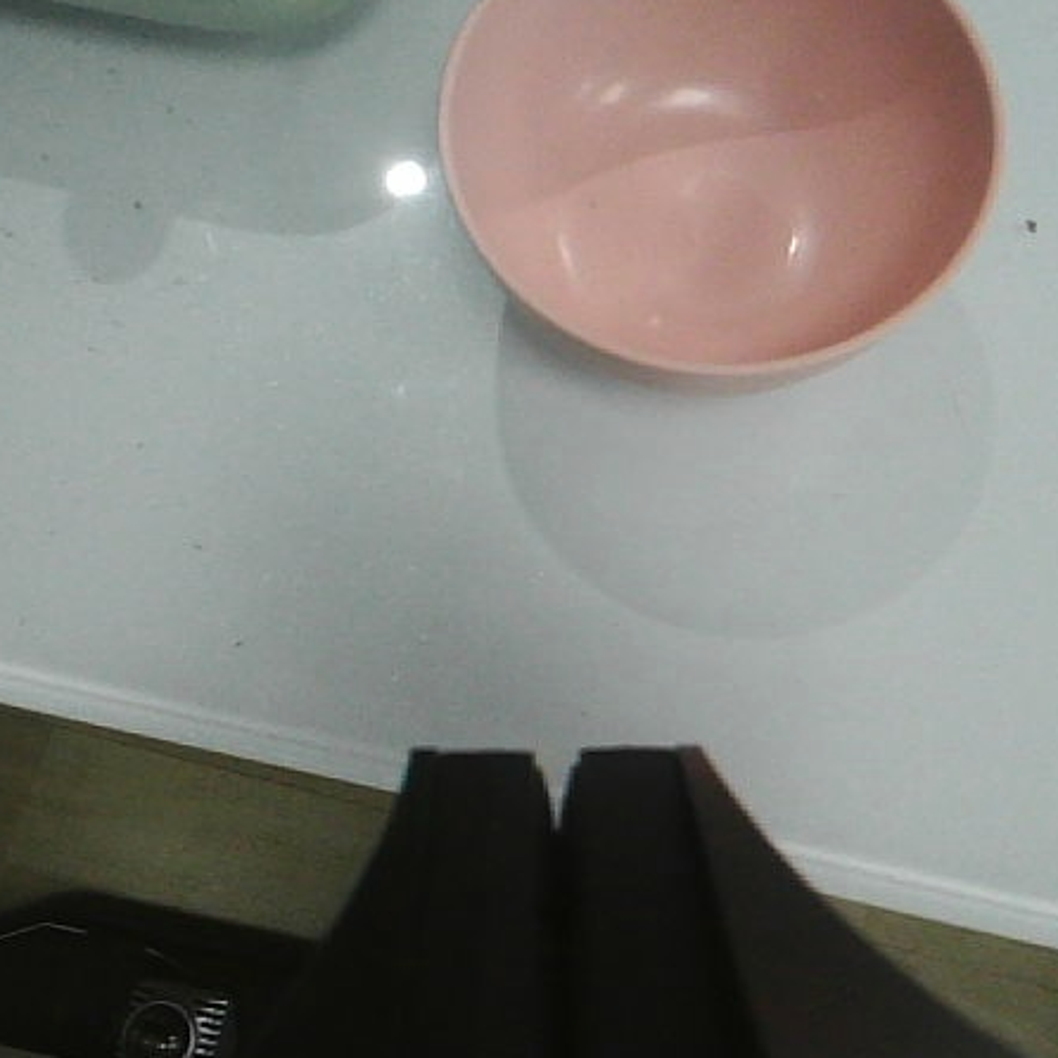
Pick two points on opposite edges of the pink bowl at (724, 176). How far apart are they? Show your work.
Physical size ~ 13.0 cm
Edges: (449, 179), (995, 179)
Size in pixels = 995 - 449 = 546 px
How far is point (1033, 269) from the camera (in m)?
0.33
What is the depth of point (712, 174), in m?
0.32
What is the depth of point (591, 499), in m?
0.32
